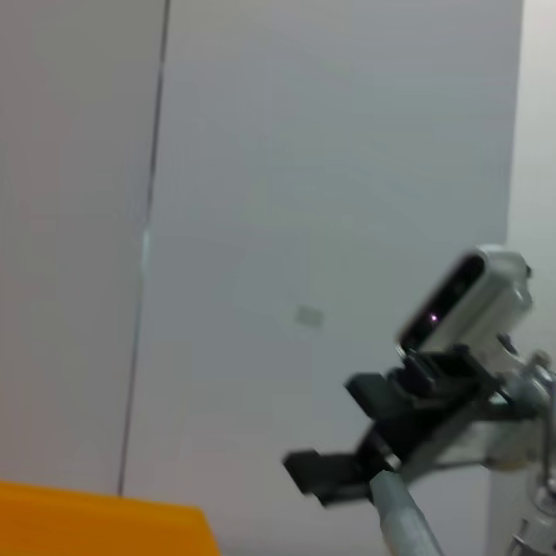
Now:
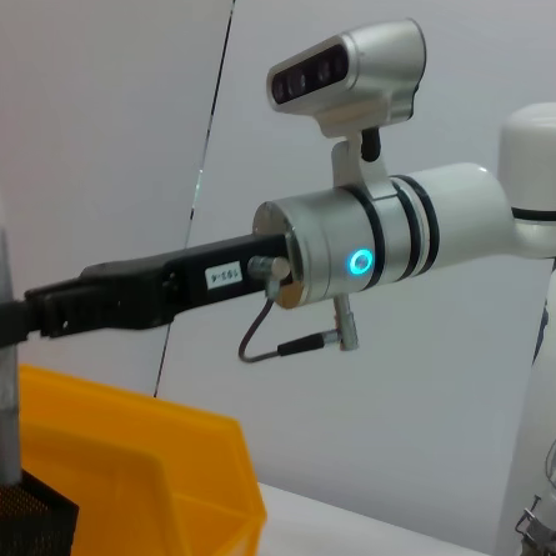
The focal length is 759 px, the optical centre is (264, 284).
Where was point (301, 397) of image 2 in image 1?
[271, 463]
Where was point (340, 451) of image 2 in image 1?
[317, 514]
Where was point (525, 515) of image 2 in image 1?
[514, 542]
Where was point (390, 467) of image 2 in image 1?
[369, 524]
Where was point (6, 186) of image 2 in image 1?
out of view
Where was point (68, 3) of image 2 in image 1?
out of view
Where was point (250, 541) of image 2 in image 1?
out of view
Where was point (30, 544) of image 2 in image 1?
out of view
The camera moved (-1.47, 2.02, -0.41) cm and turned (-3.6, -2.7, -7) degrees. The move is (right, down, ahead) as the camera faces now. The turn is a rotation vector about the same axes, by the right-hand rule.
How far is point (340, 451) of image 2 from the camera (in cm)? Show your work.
Match in image 1: (317, 514)
Lens distortion: small
Without the rotation = (317, 514) rotated by (3.6, 2.7, 7) degrees = (327, 470)
Parallax in y = 470 - 451 = 19 px
Pixels from centre = 470 - 284 = 186 px
Depth = (focal length × move down - pixels from centre × move ahead) / parallax = (759 × 2.02 - 186 × (-0.41)) / 19 = (1533.18 - (-76.26)) / 19 = 1609.44 / 19 = 84.7 cm
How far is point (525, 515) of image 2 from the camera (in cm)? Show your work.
Match in image 1: (514, 542)
Lens distortion: small
Without the rotation = (514, 542) rotated by (3.6, 2.7, 7) degrees = (518, 524)
Parallax in y = 524 - 515 = 9 px, too small to triangulate
Depth by eye ≈ 192.8 cm
